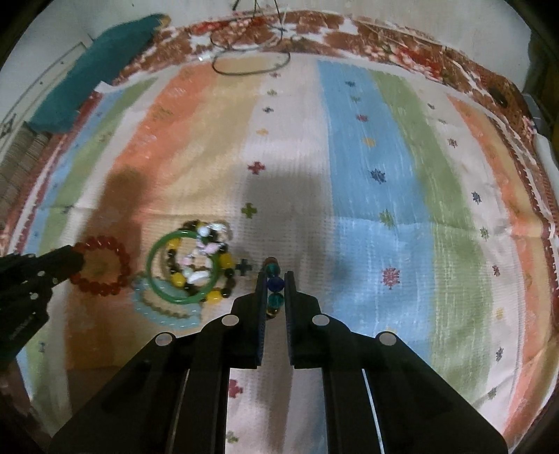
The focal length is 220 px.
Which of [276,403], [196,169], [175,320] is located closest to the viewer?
[276,403]

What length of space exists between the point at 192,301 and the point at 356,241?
0.538ft

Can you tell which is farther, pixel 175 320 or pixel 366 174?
pixel 366 174

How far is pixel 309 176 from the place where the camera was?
0.23 metres

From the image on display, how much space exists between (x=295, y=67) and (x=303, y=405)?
52.3 cm

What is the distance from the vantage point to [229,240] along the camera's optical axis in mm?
204

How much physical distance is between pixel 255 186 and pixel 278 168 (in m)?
0.03

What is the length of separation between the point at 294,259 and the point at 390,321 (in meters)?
0.11

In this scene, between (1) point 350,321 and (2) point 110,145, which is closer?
(1) point 350,321

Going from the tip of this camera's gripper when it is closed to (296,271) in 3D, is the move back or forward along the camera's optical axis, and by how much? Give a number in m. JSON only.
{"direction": "forward", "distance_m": 0.060}

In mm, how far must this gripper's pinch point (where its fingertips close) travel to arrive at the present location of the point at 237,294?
70

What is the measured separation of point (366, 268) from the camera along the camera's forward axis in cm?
18.6

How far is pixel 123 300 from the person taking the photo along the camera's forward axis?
178 mm

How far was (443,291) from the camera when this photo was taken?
0.17 m

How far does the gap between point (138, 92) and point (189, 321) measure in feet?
1.71

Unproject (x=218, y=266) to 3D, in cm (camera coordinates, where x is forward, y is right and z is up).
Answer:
(19.3, -5.6, -3.5)

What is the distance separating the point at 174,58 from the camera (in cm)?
42.4

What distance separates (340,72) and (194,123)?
0.30 m

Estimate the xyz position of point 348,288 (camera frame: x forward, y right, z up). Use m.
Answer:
(0.180, 0.062, -0.053)

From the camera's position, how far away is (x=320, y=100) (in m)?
0.29

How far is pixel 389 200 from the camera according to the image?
0.21m

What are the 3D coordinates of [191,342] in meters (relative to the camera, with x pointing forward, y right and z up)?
(0.071, -0.034, -0.044)

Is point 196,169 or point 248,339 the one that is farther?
point 196,169

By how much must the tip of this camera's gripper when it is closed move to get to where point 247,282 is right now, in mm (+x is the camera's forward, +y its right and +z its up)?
(58, -29, -12)

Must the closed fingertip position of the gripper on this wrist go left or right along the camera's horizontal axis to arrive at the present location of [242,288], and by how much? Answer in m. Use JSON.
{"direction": "left", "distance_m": 0.033}

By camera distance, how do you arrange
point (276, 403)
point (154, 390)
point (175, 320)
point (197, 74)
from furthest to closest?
point (197, 74), point (175, 320), point (276, 403), point (154, 390)

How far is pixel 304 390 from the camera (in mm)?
143
